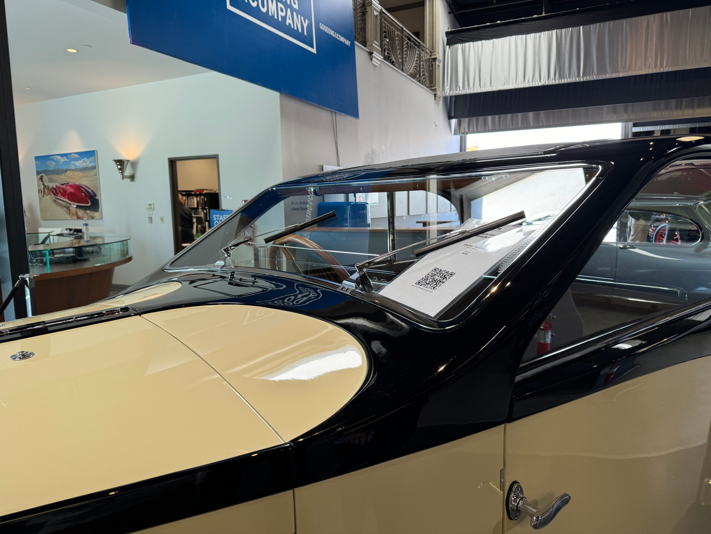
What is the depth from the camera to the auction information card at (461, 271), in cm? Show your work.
Edges: (379, 293), (532, 229)
Physical size across the line of sight ≈ 30.0 cm
Apparent size = √((532 - 379)² + (293 - 229)²) = 166 px
Focal length ≈ 450 px
Distance = focal length · physical size / apparent size = 450 · 30.0 / 166 = 81.3 cm
